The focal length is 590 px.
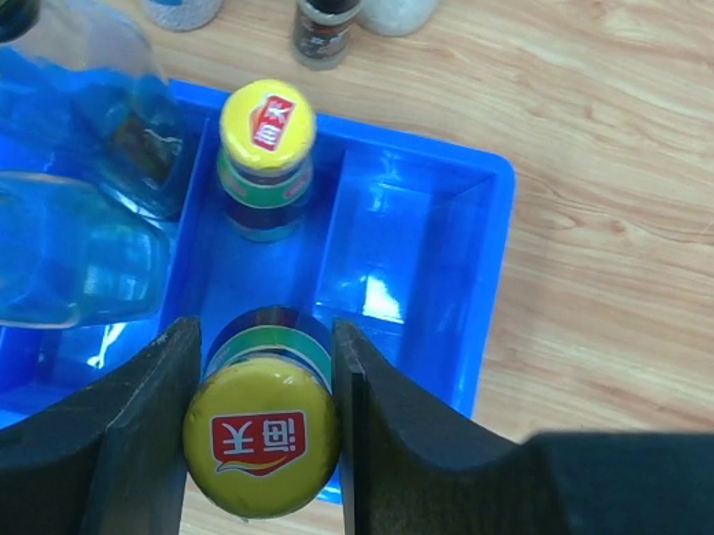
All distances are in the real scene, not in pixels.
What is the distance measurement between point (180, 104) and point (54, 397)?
0.618 ft

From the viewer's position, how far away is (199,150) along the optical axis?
0.320 m

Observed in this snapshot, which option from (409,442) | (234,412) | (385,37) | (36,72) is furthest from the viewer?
(385,37)

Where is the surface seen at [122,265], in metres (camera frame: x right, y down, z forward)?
(-0.104, -0.001, 0.251)

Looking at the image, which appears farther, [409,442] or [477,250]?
[477,250]

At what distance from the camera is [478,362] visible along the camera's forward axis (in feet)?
1.066

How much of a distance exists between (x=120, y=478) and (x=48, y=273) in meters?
0.127

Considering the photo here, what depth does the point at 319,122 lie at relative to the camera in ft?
1.032

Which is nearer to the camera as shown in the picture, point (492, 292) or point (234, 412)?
point (234, 412)

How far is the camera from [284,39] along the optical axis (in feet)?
1.316

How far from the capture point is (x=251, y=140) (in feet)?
0.650

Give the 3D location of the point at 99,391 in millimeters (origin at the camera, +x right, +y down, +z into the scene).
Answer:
(-42, 21, 93)

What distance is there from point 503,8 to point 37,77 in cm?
35.0

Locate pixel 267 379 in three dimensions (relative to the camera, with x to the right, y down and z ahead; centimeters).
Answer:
(-1.7, 2.1, 11.3)

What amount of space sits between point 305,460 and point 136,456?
1.45 inches

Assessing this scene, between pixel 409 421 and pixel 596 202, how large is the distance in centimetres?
38.6

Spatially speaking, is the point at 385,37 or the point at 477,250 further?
the point at 385,37

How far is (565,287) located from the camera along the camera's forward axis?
16.68 inches

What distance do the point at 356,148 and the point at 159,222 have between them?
13.6 cm

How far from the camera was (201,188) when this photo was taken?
0.349m

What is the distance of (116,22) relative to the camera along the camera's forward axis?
193 mm

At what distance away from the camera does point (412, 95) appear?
41.4 cm

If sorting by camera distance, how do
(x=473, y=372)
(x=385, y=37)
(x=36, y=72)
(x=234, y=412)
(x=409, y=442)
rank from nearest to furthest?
1. (x=409, y=442)
2. (x=234, y=412)
3. (x=36, y=72)
4. (x=473, y=372)
5. (x=385, y=37)
